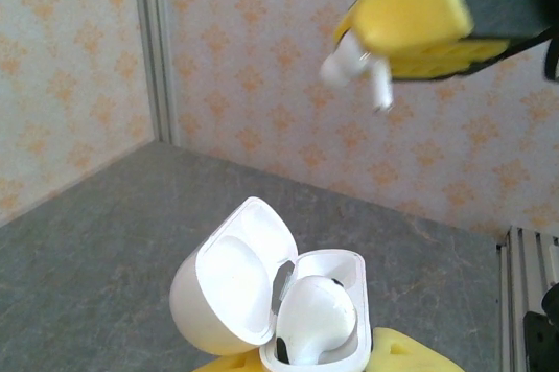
Scanning the photo from left to right, which object comes up first: the lid or the white earbud at pixel (356, 65)?
[a] the white earbud
[b] the lid

[b] the lid

Horizontally in the camera view, the space between the white earbud at pixel (356, 65) and the lid lies on which side of the lid, left or right?
[a] right
[b] left

[a] right

